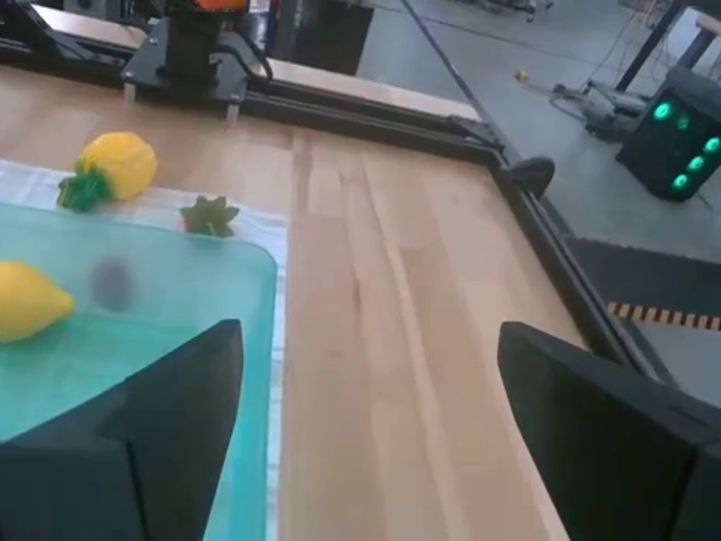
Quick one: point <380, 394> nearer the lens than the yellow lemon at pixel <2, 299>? no
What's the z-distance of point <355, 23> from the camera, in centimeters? Close to 226.6 cm.
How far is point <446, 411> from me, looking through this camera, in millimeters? Point <446, 411> sits about 314 mm away.
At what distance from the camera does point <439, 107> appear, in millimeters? Point <439, 107> sits about 684 mm away.
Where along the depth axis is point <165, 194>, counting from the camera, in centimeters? 37.8 cm or so.
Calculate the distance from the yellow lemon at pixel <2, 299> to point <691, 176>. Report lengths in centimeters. ~356.8 cm
